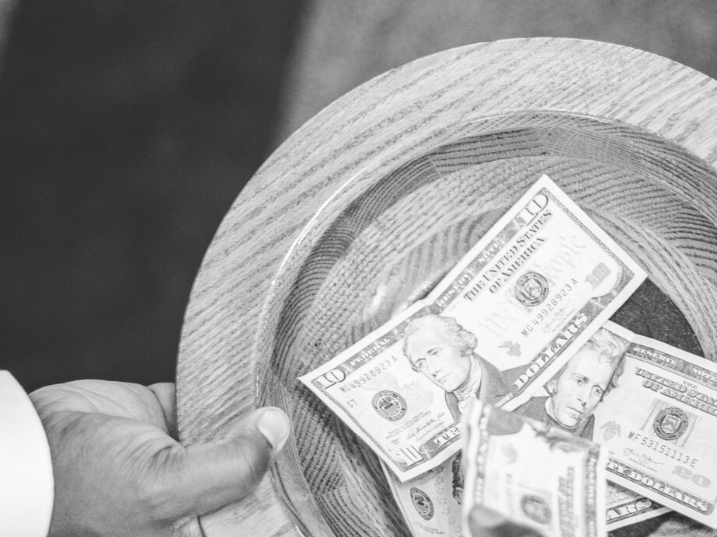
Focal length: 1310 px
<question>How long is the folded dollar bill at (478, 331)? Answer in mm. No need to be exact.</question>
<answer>154 millimeters</answer>
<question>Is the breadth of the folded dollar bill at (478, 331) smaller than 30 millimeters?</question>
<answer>No</answer>
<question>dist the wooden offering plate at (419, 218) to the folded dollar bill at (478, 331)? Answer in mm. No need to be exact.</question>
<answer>66 millimeters</answer>
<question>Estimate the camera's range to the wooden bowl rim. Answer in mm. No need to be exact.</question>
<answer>627 millimeters</answer>
